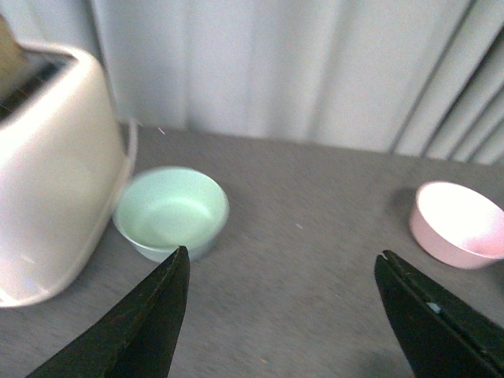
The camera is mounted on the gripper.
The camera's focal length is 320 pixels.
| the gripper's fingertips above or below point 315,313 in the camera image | Above. |
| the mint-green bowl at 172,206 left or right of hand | Left. |
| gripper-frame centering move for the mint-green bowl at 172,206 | 4.3 inches to the left / 5.7 inches down. |
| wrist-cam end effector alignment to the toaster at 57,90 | 6.8 inches to the left / 0.5 inches up. |
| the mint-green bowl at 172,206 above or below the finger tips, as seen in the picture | Above. |
